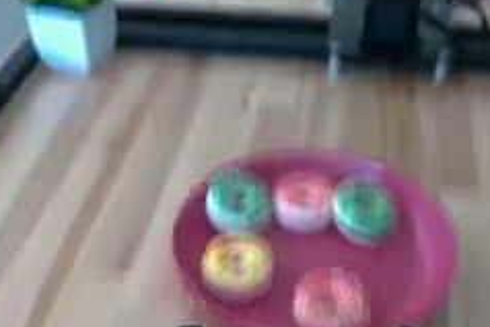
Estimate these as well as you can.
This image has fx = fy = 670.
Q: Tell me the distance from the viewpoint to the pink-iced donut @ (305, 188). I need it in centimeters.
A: It's about 57cm away.
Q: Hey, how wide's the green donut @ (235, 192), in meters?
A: Best guess: 0.05m.
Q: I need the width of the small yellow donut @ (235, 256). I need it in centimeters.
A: 5cm
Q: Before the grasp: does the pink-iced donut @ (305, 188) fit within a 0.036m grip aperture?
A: no
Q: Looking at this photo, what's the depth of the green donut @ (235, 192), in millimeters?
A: It's about 555mm away.
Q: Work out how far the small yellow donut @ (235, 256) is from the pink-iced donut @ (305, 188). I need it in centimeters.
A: roughly 10cm
